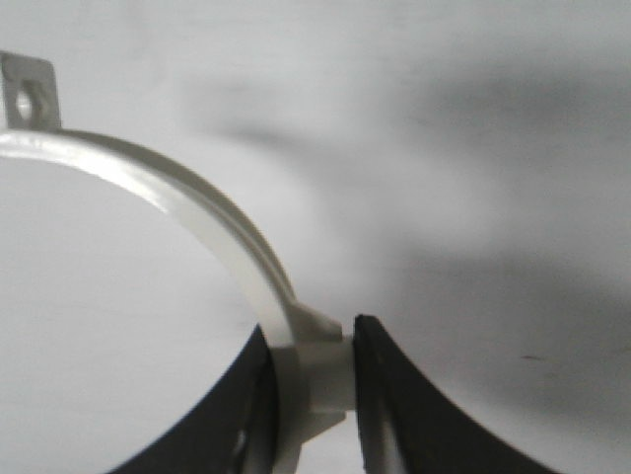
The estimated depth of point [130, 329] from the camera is 201 mm.
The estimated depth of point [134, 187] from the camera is 101 mm.
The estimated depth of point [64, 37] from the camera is 181 mm.
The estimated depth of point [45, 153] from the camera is 102 mm.
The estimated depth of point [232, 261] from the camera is 101 mm.
